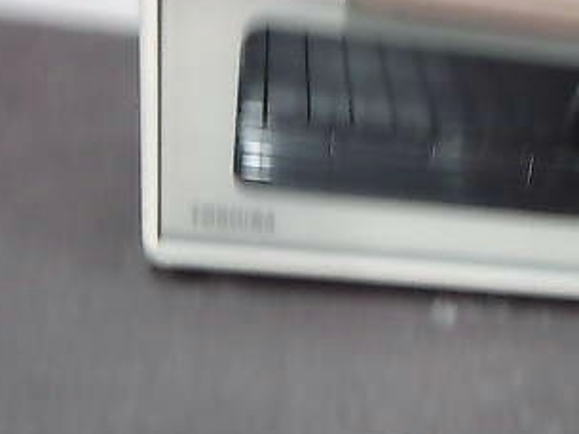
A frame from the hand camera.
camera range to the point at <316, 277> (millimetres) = 484
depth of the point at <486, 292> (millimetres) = 489
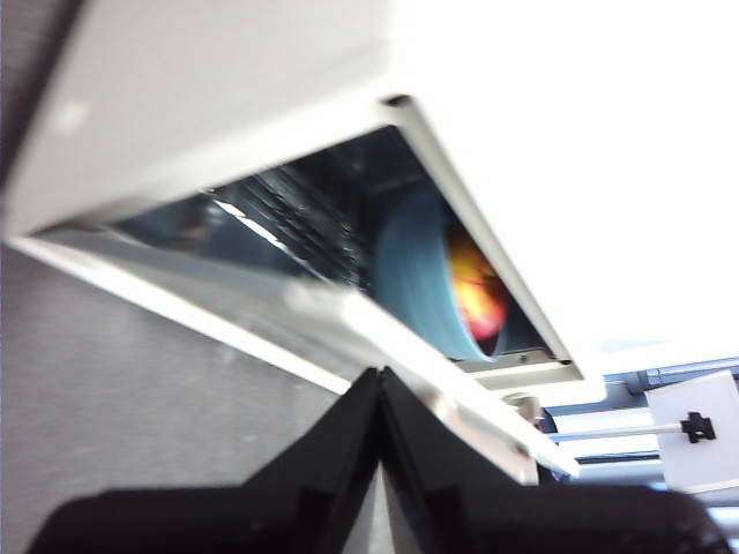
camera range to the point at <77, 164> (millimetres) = 194
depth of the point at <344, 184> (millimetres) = 462
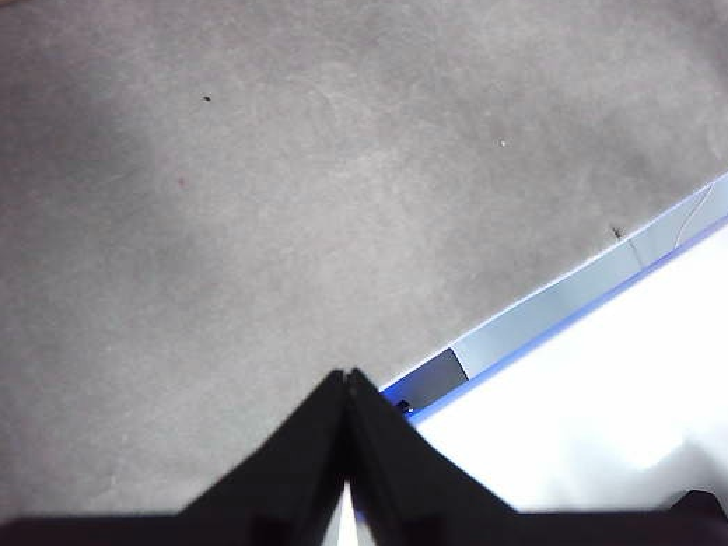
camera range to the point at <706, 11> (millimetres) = 494
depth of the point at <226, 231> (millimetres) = 335
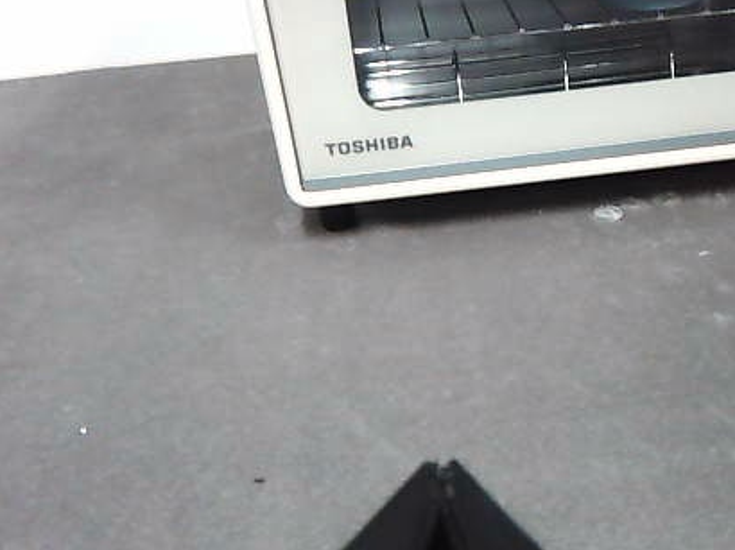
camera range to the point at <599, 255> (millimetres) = 383
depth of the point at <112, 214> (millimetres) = 483
